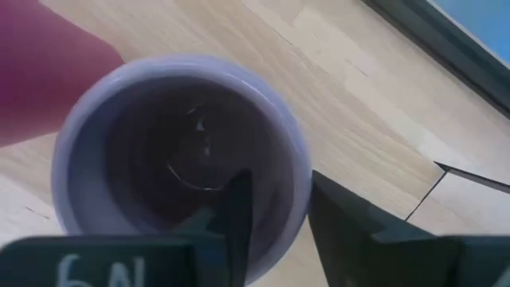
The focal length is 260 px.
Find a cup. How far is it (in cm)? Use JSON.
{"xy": [179, 122], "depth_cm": 15.2}
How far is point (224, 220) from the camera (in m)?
0.069
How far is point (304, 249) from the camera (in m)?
0.195
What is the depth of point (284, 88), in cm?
18.1
